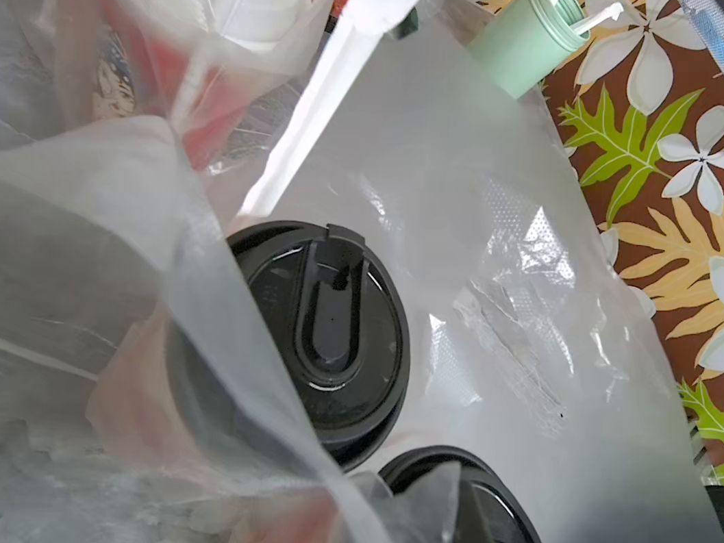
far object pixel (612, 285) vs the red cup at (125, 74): pixel (612, 285)
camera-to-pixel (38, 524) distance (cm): 26.0
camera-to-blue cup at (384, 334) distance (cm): no blue cup in this image
